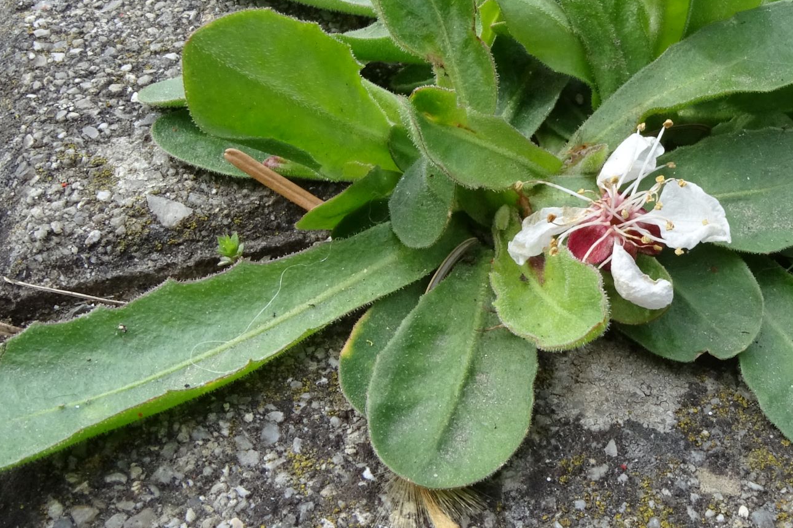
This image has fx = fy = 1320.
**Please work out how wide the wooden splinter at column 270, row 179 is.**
About 4 mm.

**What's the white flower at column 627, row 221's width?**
My estimate is 36 mm.

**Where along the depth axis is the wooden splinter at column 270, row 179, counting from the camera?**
About 246 mm.

